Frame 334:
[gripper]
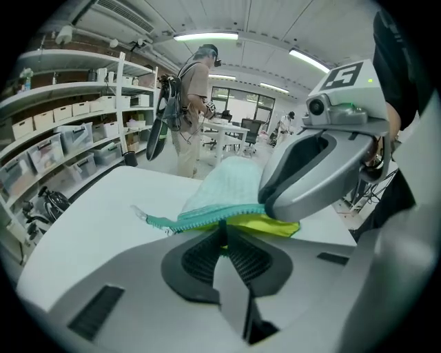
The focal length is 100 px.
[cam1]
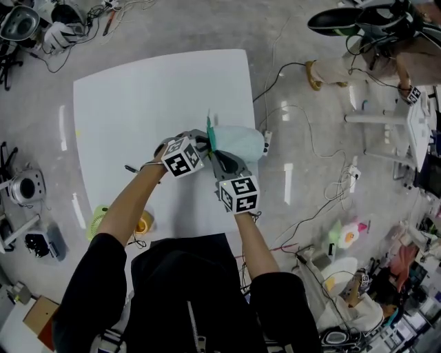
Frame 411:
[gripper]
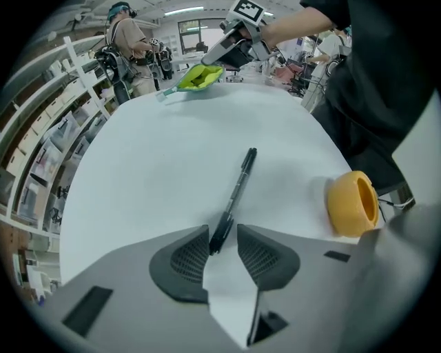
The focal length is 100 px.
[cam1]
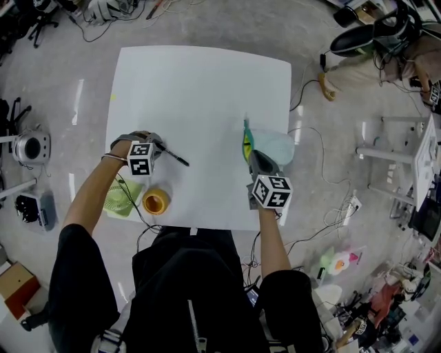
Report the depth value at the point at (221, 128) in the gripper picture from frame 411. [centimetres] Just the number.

18

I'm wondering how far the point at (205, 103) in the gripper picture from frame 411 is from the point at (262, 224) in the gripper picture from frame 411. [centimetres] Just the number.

29

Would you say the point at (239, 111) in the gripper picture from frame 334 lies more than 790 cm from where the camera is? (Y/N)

N

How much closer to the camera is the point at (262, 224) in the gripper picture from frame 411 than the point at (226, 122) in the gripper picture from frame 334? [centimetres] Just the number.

168

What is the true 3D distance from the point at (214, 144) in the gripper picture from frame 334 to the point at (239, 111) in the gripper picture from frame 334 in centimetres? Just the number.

331

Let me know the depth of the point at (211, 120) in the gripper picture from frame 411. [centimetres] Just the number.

20

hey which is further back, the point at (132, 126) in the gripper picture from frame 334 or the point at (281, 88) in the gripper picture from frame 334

point at (281, 88) in the gripper picture from frame 334

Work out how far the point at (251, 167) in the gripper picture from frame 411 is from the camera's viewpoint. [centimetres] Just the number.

14

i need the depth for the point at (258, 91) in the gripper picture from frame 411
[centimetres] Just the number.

29

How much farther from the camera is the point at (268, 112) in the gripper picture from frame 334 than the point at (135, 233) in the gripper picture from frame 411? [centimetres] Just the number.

461

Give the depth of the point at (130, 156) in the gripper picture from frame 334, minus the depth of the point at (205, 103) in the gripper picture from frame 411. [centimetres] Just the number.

122

